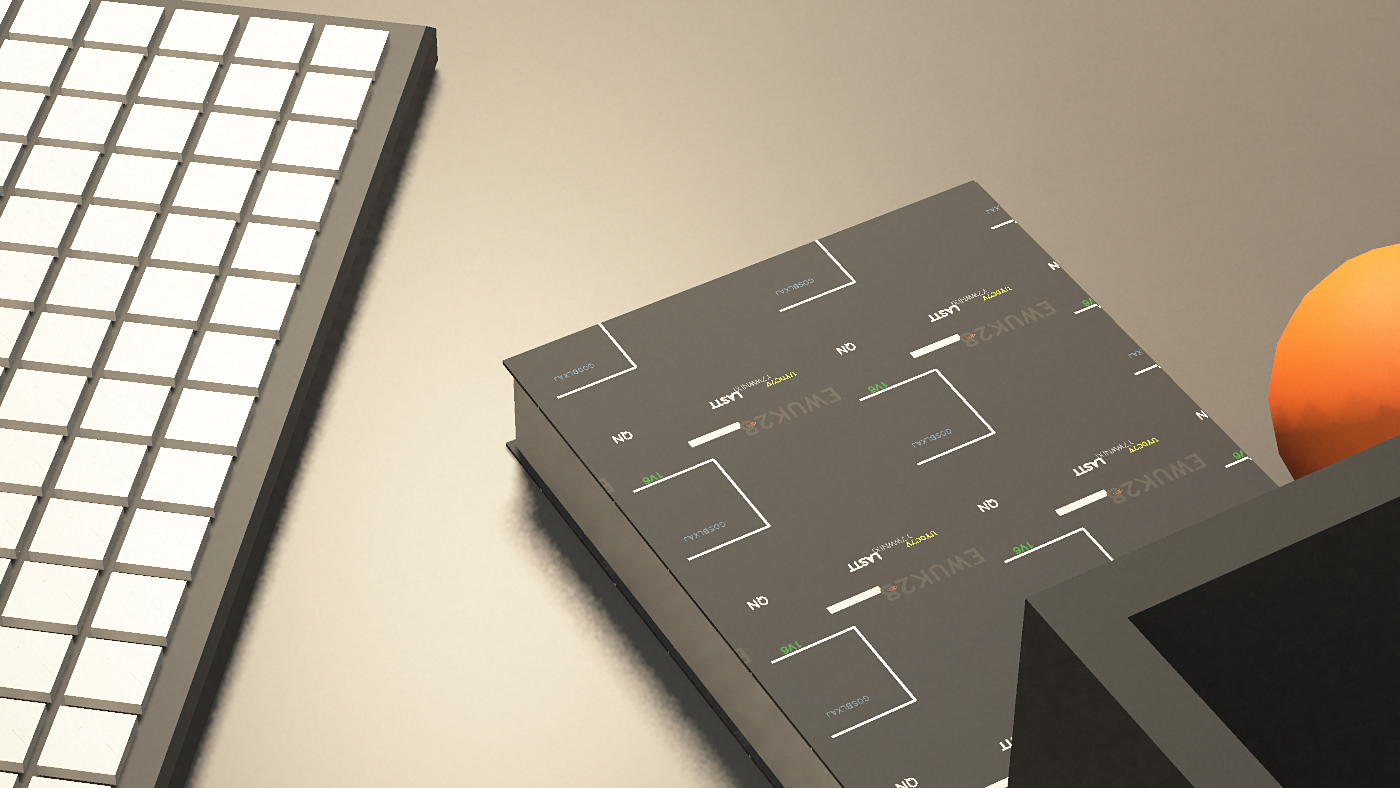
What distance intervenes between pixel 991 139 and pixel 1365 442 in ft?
0.56

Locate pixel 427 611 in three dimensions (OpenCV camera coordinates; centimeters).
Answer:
(-5.8, 4.6, 78.3)

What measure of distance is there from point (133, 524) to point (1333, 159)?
310 millimetres

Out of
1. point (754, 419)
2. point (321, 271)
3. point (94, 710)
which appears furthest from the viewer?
point (321, 271)

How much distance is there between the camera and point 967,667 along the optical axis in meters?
0.74

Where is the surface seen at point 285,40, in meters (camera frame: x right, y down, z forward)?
(-0.102, -0.087, 0.899)

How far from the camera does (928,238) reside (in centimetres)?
83.3

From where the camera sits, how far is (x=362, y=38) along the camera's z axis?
900mm

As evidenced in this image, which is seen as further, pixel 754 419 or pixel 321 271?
pixel 321 271

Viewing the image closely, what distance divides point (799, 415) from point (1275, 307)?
133mm

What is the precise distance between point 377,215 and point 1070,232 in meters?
0.17

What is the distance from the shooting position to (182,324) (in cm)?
82.6

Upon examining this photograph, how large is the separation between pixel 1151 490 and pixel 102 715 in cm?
22.3

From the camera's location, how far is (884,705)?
0.73m

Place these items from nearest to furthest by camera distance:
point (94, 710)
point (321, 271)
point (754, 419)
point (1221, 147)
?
point (94, 710) < point (754, 419) < point (321, 271) < point (1221, 147)

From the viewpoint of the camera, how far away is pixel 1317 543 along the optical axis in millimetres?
564

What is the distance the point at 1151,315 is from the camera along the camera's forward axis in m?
0.85

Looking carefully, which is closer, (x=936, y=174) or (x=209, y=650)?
(x=209, y=650)

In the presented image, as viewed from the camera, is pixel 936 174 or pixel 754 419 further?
pixel 936 174

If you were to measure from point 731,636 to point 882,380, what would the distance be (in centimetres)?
8.3

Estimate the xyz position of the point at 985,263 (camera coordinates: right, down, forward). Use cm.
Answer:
(6.4, -2.9, 82.6)

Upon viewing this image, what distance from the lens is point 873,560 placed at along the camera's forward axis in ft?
2.49

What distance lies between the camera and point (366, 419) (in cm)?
82.6
